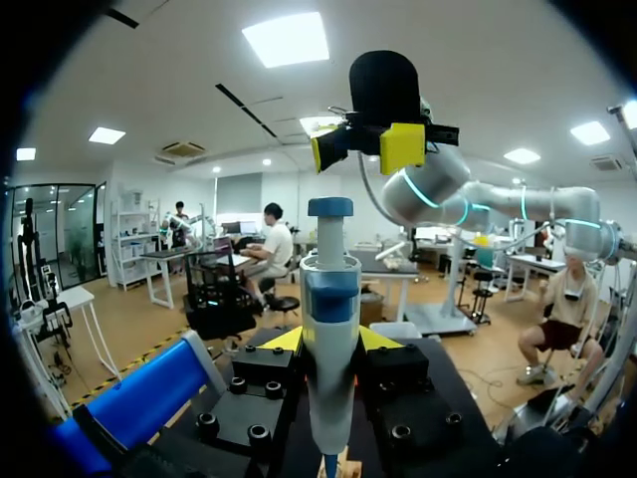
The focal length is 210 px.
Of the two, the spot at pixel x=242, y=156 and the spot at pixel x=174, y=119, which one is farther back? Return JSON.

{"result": "spot at pixel x=242, y=156"}

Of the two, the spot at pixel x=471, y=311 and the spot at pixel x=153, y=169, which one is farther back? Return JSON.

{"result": "spot at pixel x=153, y=169"}

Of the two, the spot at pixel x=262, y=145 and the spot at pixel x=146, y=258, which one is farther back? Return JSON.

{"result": "spot at pixel x=262, y=145"}

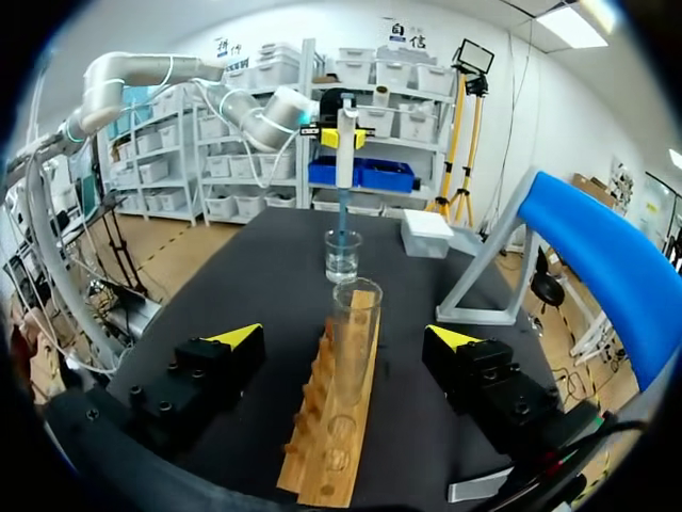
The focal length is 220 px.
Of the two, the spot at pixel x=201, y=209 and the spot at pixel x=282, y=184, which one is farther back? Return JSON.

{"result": "spot at pixel x=201, y=209"}

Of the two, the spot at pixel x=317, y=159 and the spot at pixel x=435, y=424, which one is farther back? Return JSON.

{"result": "spot at pixel x=317, y=159"}

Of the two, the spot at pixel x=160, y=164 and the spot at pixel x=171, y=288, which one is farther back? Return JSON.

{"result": "spot at pixel x=160, y=164"}

